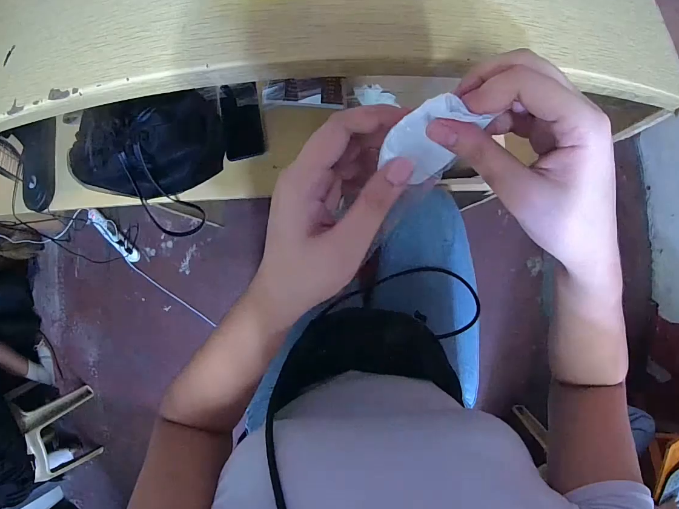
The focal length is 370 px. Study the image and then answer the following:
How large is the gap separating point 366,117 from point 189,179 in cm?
54.8

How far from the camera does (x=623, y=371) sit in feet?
0.865

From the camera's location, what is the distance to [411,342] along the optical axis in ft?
1.407

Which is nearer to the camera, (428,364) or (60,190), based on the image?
(428,364)

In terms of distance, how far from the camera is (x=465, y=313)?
1.730 feet

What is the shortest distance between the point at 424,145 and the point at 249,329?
16.2 centimetres

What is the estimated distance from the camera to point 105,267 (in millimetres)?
1208

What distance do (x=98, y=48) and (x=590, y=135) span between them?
0.340 metres

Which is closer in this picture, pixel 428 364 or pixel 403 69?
pixel 403 69

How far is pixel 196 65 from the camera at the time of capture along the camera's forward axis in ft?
0.721

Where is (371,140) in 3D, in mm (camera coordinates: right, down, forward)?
(19, -67, 213)

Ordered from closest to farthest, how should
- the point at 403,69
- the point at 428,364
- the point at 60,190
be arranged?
the point at 403,69, the point at 428,364, the point at 60,190

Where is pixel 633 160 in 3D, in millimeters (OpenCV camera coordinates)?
(1322, -391, 1244)

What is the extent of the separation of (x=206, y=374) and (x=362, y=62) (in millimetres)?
260

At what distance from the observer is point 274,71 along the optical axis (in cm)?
22.8

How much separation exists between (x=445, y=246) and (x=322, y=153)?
1.377ft

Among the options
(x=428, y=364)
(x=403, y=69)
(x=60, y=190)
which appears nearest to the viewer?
(x=403, y=69)

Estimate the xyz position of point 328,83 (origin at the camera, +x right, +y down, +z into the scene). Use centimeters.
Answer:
(-1.9, -30.3, 61.3)

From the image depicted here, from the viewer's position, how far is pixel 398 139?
196mm

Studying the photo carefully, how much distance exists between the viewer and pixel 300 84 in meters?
0.606

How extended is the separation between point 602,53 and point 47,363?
6.017 ft

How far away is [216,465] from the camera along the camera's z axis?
274mm
